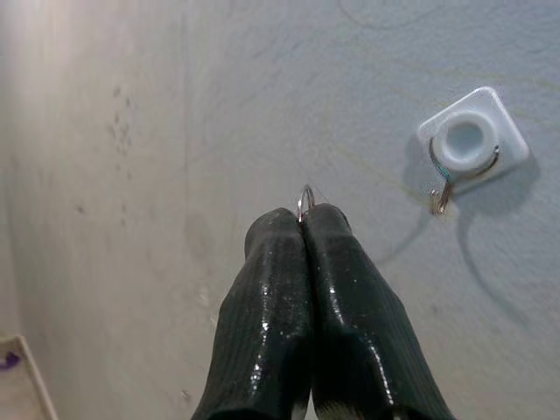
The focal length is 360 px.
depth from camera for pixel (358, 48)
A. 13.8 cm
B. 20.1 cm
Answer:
B
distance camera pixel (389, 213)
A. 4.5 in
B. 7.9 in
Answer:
B
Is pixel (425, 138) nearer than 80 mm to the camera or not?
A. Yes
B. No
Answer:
B
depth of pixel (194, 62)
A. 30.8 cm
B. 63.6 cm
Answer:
A
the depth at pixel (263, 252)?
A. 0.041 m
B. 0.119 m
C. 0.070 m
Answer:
C
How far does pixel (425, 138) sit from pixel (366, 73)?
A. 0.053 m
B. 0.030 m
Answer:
A
